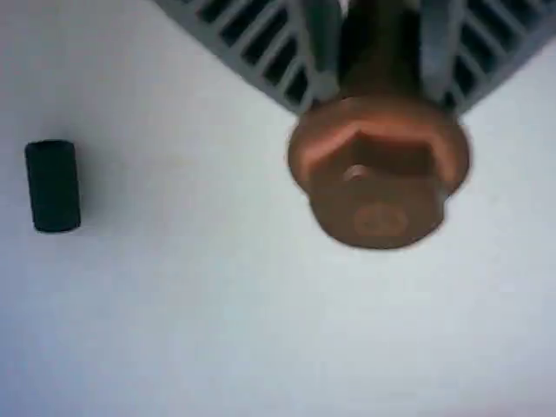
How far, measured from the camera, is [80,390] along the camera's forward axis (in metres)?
0.269

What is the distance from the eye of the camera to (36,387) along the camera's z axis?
26.7 centimetres

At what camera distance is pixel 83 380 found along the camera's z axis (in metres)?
0.271

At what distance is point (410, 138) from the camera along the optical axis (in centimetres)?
6.3
